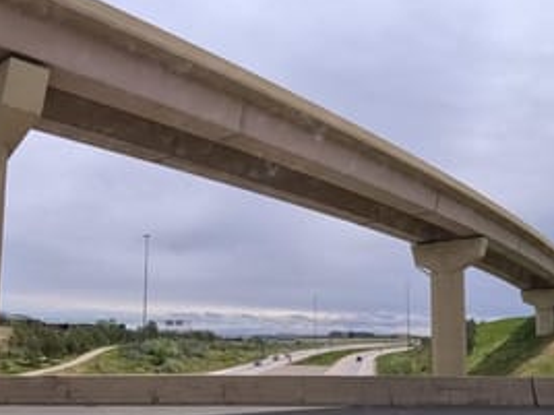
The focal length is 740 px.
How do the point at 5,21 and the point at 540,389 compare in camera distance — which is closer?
the point at 540,389

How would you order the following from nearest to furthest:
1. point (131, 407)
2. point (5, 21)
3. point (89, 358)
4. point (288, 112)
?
point (131, 407)
point (5, 21)
point (288, 112)
point (89, 358)

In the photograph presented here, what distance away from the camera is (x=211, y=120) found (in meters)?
19.7

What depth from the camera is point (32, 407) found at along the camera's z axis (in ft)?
40.9

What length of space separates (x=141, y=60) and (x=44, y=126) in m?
3.69

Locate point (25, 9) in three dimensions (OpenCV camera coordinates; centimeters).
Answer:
(-532, -418, 1589)

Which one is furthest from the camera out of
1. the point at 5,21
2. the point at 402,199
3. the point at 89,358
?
the point at 89,358

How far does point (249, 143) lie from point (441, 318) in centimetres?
2027

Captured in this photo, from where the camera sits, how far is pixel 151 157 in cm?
2259

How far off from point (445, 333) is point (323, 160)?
17578 millimetres

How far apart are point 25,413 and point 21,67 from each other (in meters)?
7.90

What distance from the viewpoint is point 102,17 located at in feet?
54.0

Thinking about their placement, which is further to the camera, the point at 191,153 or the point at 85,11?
the point at 191,153

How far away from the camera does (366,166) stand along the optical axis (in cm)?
2593

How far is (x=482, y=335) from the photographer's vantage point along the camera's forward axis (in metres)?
69.4

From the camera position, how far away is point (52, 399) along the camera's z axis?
13025 mm

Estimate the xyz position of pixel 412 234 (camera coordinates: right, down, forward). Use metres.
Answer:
(6.58, 1.34, 35.93)

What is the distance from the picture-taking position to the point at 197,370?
59759mm

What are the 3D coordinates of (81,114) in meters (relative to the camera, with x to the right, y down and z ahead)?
(-5.14, -2.42, 19.57)

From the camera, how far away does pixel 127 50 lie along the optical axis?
1767cm

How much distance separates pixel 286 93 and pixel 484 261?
2781cm

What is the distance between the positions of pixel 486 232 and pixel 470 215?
94.0 inches

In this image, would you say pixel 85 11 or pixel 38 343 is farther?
pixel 38 343
